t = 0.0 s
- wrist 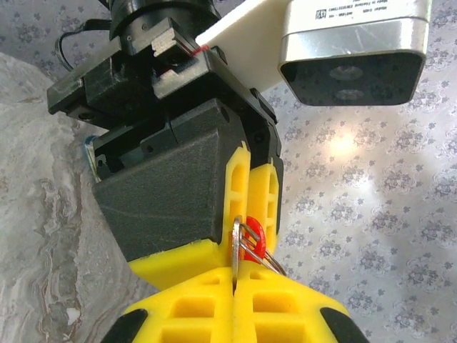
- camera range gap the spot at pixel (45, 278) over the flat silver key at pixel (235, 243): 29.5 centimetres.
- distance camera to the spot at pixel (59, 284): 39.2 centimetres.
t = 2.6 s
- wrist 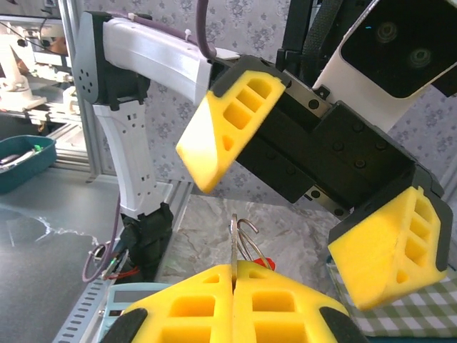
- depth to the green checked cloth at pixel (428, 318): 52.5 centimetres.
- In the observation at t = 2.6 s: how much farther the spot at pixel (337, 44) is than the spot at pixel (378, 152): 4.5 centimetres.
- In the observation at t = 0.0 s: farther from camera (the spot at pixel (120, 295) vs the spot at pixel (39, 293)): The spot at pixel (120, 295).
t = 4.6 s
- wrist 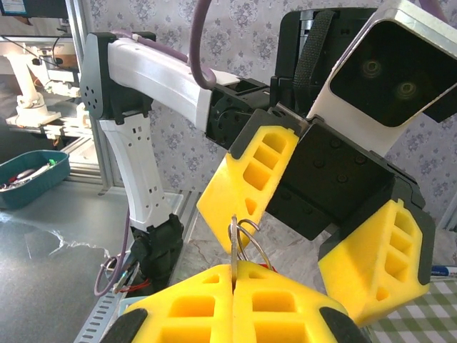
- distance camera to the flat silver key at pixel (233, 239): 8.8 centimetres.
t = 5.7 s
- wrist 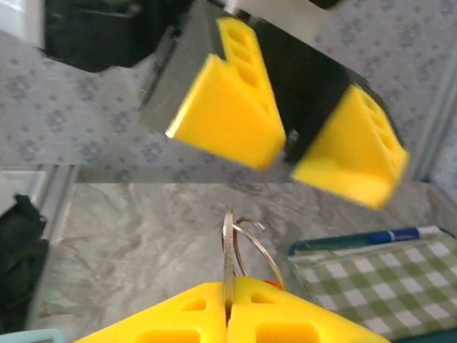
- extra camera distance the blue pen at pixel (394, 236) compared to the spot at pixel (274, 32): 50.6 centimetres.
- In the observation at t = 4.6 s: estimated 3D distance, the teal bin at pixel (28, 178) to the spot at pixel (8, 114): 68.0 centimetres.
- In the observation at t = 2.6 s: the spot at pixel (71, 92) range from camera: 119.2 centimetres.
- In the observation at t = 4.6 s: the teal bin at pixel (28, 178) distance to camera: 76.6 centimetres.
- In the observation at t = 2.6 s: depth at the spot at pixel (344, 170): 16.4 centimetres.
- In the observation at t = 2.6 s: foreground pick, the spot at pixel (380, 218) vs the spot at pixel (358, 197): The spot at pixel (380, 218).
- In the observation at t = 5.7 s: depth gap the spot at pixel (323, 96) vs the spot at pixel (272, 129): 8.2 centimetres.
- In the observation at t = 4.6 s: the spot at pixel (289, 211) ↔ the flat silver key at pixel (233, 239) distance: 10.1 centimetres.
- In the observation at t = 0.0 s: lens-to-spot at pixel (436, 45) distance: 57.4 centimetres.
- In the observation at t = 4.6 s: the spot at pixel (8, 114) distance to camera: 122.3 centimetres.
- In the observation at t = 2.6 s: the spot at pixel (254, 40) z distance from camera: 65.1 centimetres.
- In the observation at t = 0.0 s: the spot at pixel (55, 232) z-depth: 42.9 centimetres.
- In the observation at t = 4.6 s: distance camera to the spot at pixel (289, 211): 18.2 centimetres.
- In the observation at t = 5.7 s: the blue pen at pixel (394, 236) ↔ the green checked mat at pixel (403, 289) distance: 10.7 centimetres.
